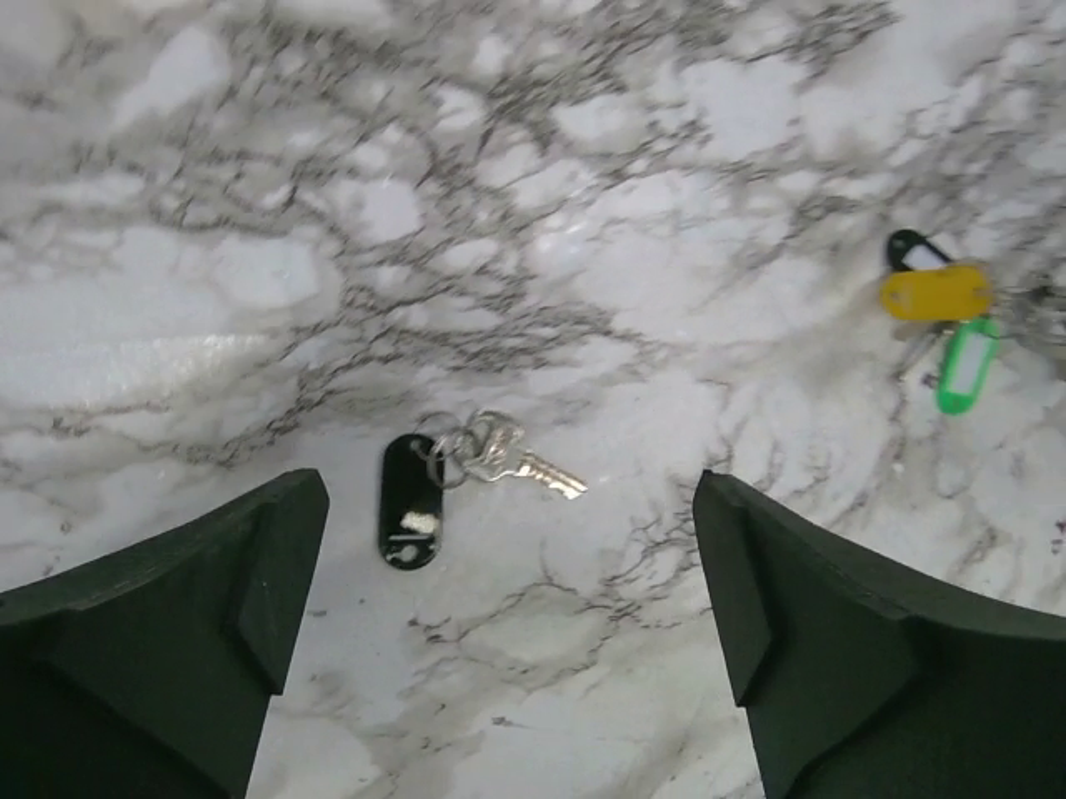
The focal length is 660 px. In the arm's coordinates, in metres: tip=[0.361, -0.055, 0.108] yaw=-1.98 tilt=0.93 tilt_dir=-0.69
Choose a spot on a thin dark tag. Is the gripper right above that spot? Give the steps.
Thin dark tag: pixel (412, 500)
Where the gripper would land: (432, 463)
Gap right in the picture ≈ -0.007 m
Gap up in the picture ≈ -0.013 m
Picture right, in the arm's axes = (cos(yaw), sin(yaw)) = (cos(-1.98), sin(-1.98)) = (-0.398, -0.917)
Picture up, in the arm's axes = (-sin(yaw), cos(yaw)) = (0.917, -0.398)
Move = gap right × picture right + gap up × picture up = -0.007 × (-0.398, -0.917) + (-0.013) × (0.917, -0.398) = (-0.009, 0.012) m
New position = tip + move = (0.361, -0.055) + (-0.009, 0.012) = (0.352, -0.043) m
Length of the move = √((-0.009)² + 0.012²) = 0.015 m
Lined up (within 0.02 m)? 0.015 < 0.02, so yes
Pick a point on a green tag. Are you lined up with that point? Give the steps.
Green tag: pixel (975, 342)
Where the gripper would land: (432, 463)
Gap right in the picture ≈ 0.268 m
Gap up in the picture ≈ 0.052 m
Picture right, in the arm's axes = (cos(yaw), sin(yaw)) = (cos(-1.98), sin(-1.98)) = (-0.398, -0.917)
Picture up, in the arm's axes = (-sin(yaw), cos(yaw)) = (0.917, -0.398)
Move = gap right × picture right + gap up × picture up = 0.268 × (-0.398, -0.917) + 0.052 × (0.917, -0.398) = (-0.059, -0.266) m
New position = tip + move = (0.361, -0.055) + (-0.059, -0.266) = (0.302, -0.321) m
Length of the move = √((-0.059)² + (-0.266)²) = 0.272 m
Lined up (within 0.02 m)? 0.272 ≥ 0.02, so no
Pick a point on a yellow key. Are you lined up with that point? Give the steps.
Yellow key: pixel (953, 292)
Where the gripper would land: (432, 463)
Gap right in the picture ≈ 0.226 m
Gap up in the picture ≈ 0.071 m
Picture right, in the arm's axes = (cos(yaw), sin(yaw)) = (cos(-1.98), sin(-1.98)) = (-0.398, -0.917)
Picture up, in the arm's axes = (-sin(yaw), cos(yaw)) = (0.917, -0.398)
Move = gap right × picture right + gap up × picture up = 0.226 × (-0.398, -0.917) + 0.071 × (0.917, -0.398) = (-0.025, -0.236) m
New position = tip + move = (0.361, -0.055) + (-0.025, -0.236) = (0.336, -0.291) m
Length of the move = √((-0.025)² + (-0.236)²) = 0.237 m
Lined up (within 0.02 m)? 0.237 ≥ 0.02, so no
